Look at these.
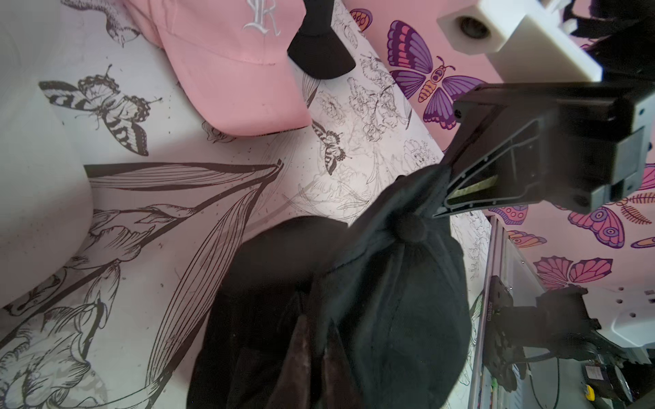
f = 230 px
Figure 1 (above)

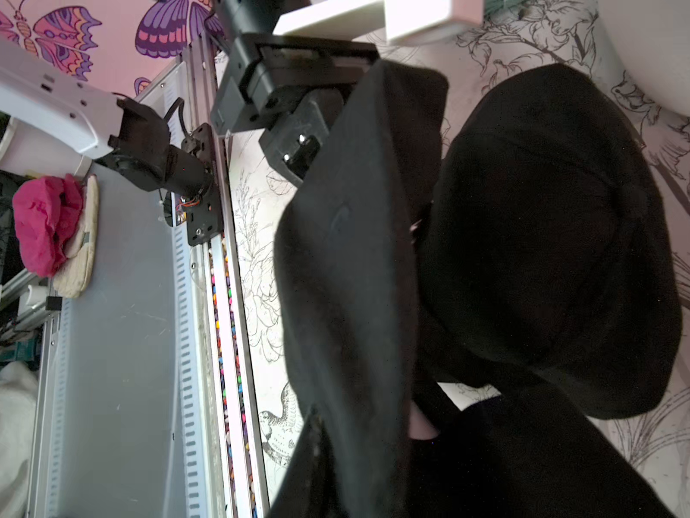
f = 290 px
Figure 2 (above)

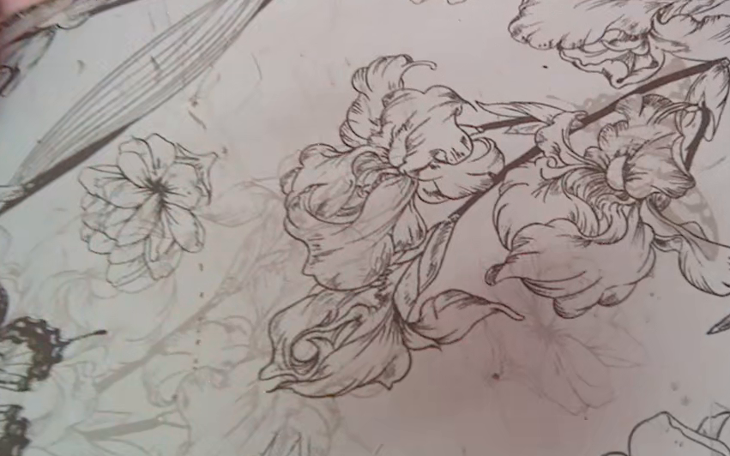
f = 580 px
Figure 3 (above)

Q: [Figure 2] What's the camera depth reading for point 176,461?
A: Approximately 399 mm.
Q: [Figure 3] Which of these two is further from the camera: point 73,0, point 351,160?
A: The farther one is point 73,0.
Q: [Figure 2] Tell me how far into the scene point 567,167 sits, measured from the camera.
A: The depth is 163 mm.
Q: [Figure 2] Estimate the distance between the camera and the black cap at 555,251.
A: Its depth is about 165 mm.
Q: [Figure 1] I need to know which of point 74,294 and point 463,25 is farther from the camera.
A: Point 74,294 is more distant.
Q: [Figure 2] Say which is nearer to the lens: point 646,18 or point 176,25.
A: That's point 646,18.
